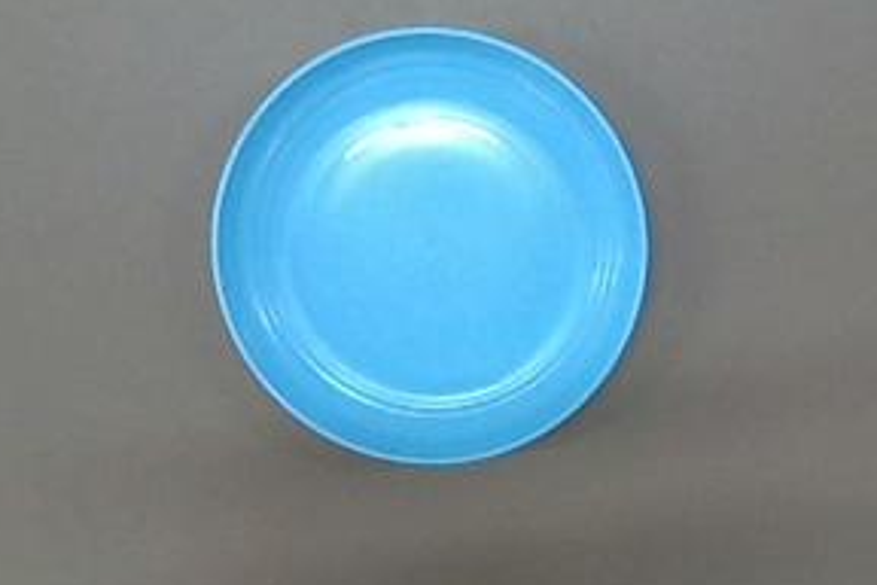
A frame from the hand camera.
### I'm about to grab the blue plate. How wide is it? A rough figure will do.
About 20 centimeters

